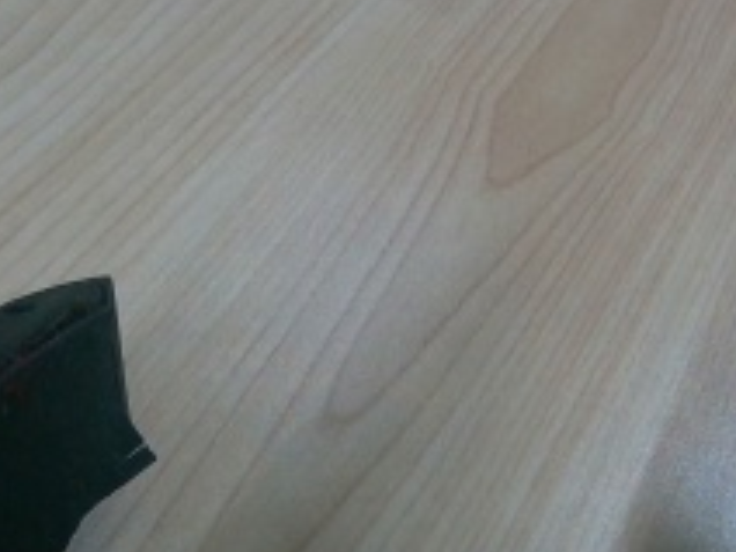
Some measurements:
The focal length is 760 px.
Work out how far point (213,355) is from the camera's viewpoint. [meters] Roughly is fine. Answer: 0.13 m.
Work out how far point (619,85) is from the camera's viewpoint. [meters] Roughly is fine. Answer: 0.17 m.
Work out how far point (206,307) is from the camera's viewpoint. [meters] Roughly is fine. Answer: 0.14 m.
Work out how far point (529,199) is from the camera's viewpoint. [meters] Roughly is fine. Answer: 0.15 m.
